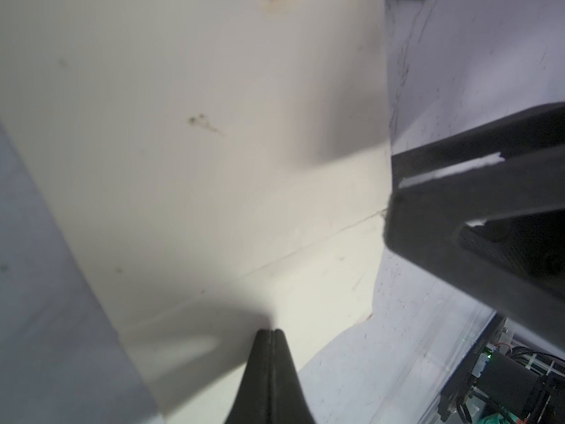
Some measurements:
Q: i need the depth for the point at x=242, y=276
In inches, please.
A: Its depth is about 3.2 in.
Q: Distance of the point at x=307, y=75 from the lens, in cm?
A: I'd say 6.7 cm.
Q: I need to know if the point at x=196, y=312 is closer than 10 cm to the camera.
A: Yes
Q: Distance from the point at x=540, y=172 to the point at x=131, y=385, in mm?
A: About 114 mm, straight-line.
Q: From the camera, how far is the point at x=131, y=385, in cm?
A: I'd estimate 7.0 cm.
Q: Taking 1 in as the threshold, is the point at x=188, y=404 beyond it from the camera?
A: Yes
